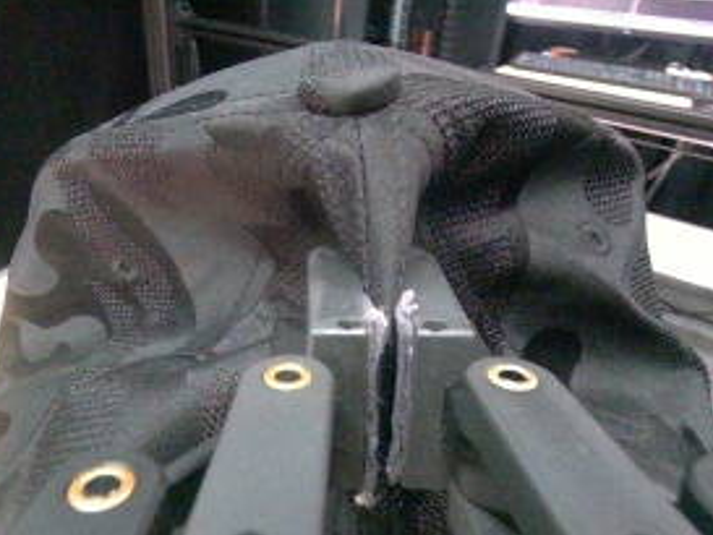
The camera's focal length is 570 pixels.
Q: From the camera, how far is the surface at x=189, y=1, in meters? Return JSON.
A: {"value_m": 1.481}
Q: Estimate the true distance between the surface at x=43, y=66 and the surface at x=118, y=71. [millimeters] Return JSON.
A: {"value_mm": 230}
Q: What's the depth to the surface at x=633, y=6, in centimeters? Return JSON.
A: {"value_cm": 138.8}
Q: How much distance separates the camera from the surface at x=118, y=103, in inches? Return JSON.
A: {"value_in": 63.8}
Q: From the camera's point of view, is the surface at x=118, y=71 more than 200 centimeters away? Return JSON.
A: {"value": false}
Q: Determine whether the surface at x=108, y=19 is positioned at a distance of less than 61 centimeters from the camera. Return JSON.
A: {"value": false}
